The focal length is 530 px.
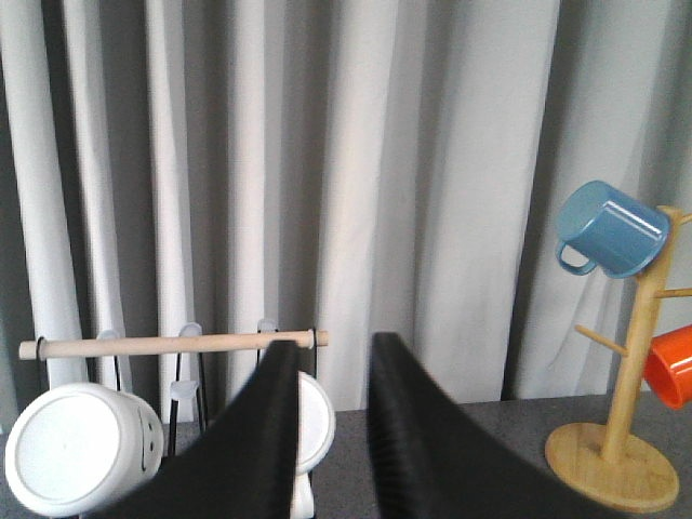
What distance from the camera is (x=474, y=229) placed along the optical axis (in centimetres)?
62.2

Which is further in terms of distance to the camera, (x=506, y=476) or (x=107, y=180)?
(x=107, y=180)

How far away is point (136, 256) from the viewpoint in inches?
21.67

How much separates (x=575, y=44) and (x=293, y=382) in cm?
60.3

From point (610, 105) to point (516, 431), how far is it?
38.6cm

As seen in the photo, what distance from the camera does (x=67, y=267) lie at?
51.3 centimetres

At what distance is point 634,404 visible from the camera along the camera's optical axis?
56.7cm

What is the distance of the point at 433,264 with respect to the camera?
64.1 cm

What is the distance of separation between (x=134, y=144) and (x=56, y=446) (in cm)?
29.6

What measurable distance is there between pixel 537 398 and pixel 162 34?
611 millimetres

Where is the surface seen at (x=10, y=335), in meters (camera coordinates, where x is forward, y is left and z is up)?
(0.557, 0.351, -0.104)

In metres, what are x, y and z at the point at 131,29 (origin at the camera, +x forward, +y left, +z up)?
(0.512, 0.206, 0.197)

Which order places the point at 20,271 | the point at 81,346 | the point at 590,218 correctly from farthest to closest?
the point at 20,271, the point at 590,218, the point at 81,346

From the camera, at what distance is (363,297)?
603mm

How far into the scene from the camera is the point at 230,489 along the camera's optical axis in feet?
0.206

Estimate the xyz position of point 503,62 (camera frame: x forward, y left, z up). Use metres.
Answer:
(0.569, -0.167, 0.185)

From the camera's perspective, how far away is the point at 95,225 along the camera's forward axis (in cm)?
49.0

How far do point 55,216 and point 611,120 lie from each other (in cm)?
57.9

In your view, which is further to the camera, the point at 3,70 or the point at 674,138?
the point at 674,138

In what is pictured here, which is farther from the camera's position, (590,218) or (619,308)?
(619,308)

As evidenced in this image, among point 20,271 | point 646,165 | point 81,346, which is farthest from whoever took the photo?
point 646,165

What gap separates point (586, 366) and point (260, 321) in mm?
433

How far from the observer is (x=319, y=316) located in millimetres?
610
